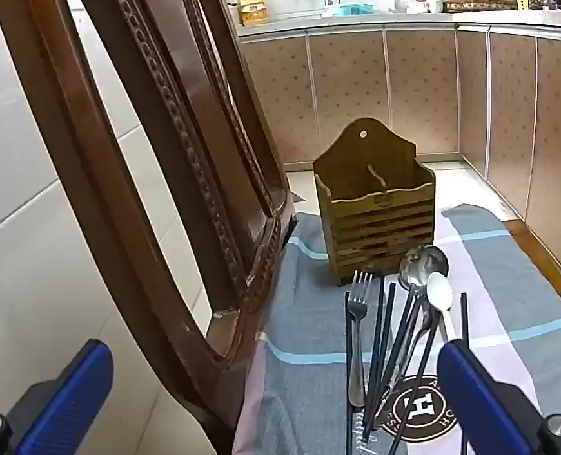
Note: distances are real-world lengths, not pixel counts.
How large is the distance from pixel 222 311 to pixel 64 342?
15.80 inches

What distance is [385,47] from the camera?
5.571 ft

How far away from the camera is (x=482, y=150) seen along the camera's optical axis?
1.57 meters

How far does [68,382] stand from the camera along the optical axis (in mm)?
81

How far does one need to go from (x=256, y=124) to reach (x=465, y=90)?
1.53 meters

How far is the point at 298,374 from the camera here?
37.5cm

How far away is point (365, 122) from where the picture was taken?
0.47 metres

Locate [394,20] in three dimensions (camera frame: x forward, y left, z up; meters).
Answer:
(1.632, -0.540, 0.974)

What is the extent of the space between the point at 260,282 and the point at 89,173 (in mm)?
242

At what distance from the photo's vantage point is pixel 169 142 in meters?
0.30

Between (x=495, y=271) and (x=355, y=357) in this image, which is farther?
(x=495, y=271)

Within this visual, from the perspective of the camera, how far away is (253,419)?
286 mm

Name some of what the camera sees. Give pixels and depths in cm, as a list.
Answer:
- white spoon (439,293): 42.3 cm
- metal fork (356,316): 44.3 cm
- slatted wooden utensil holder (376,212): 45.8 cm
- metal ladle (425,264): 46.3 cm
- cloth-covered chair seat (519,373): 31.4 cm

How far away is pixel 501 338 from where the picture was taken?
1.189 feet

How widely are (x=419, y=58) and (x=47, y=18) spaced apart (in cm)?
186.9

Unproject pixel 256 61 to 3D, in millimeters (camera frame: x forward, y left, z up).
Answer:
(1800, 112, 805)

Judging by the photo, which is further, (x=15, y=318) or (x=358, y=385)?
(x=15, y=318)

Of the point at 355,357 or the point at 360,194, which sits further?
the point at 360,194
